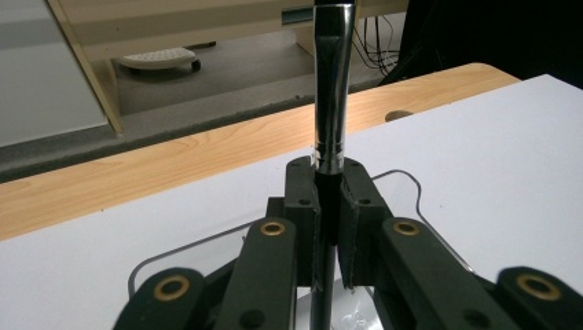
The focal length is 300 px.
The estimated depth of the slim brush seen at (330,88) from the camera is 0.081 m.
A straight line from the spot at pixel (329,270) to the slim brush seen at (330,88) would be 0.058 m long.
Along the camera's viewing axis, the spot at pixel (165,300) is 0.053 m out.
The estimated depth of the spot at pixel (433,50) from the camera is 1.311 m.
The estimated depth of the spot at pixel (454,129) from the camera is 0.339 m.
